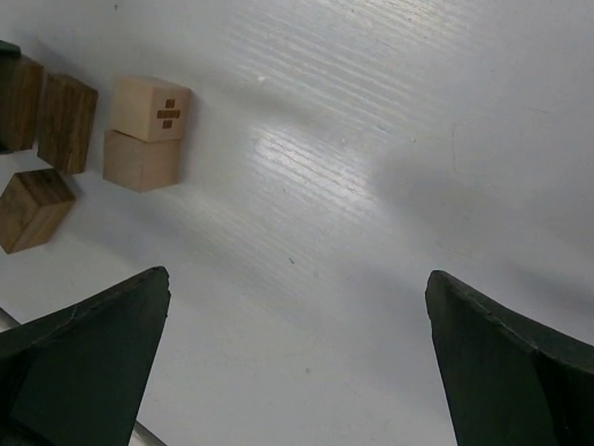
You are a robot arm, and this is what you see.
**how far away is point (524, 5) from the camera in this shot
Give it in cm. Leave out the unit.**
17.8

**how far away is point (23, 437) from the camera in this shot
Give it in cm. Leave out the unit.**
7.8

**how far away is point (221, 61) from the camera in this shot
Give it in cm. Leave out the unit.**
24.8

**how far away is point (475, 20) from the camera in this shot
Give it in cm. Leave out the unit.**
18.8

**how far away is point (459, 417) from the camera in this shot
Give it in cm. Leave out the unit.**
11.4

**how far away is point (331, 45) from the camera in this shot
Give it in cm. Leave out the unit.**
21.8

